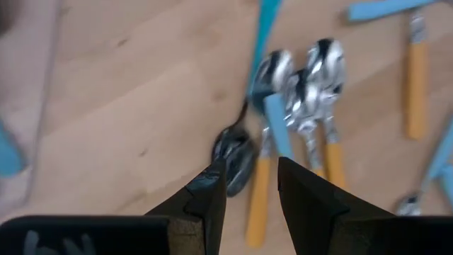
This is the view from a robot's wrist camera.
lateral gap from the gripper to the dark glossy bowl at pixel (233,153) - left: 0.5 cm
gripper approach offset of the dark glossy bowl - 9.2 cm
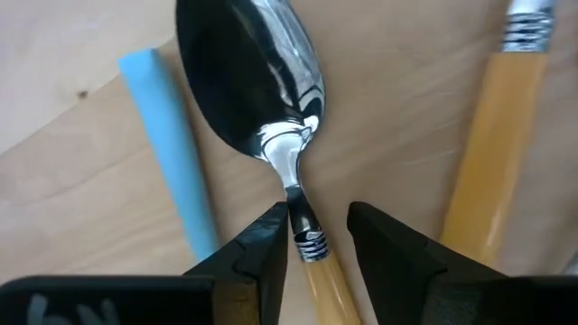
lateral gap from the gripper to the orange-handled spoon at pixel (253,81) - left: 2.1 cm
